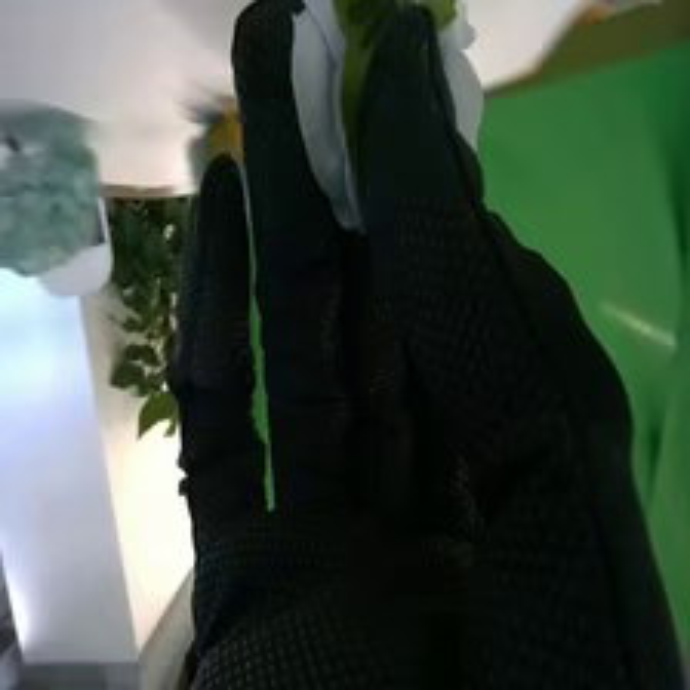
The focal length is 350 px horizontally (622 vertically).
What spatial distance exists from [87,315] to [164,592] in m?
1.48

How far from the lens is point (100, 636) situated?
265.6cm

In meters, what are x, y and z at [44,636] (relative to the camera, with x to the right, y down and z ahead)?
(-2.351, 1.279, 2.675)

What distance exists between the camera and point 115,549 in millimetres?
2577

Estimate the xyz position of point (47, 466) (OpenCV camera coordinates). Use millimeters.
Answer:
(-2196, 510, 2518)

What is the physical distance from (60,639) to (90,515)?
26.16 inches

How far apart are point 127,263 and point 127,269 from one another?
26 mm

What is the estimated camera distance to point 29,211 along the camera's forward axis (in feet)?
0.46

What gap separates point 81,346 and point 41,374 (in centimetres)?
32.0

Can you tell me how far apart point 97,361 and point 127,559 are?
885mm

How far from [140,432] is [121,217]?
96.2cm

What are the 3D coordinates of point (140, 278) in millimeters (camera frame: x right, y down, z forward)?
(-1583, -273, 2627)

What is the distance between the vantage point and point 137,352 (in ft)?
9.10

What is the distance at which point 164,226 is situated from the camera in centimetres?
261.9

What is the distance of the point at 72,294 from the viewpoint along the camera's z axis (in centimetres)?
229.0

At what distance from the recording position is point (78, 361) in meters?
2.43

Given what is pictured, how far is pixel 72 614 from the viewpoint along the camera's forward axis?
8.675 feet

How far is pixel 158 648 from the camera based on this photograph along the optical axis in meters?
2.91
